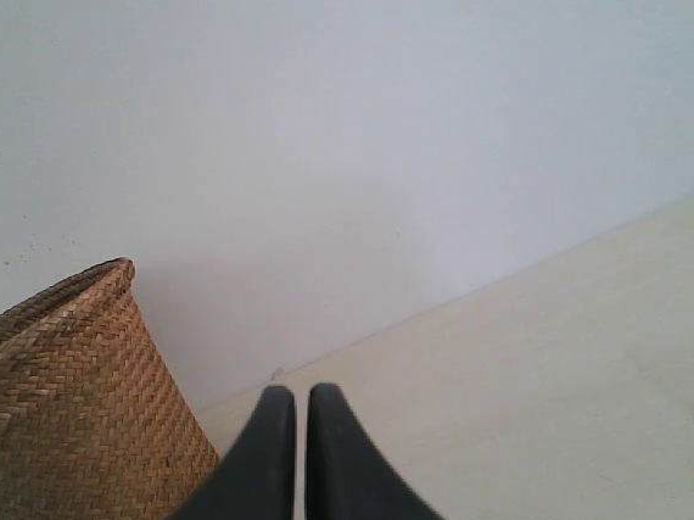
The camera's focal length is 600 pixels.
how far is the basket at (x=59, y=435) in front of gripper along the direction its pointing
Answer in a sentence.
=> The approach depth from the fingertips to the basket is about 12 inches.
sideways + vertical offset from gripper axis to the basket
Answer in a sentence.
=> Centering the claw on the basket means moving it 7 inches to the left and 9 inches down.
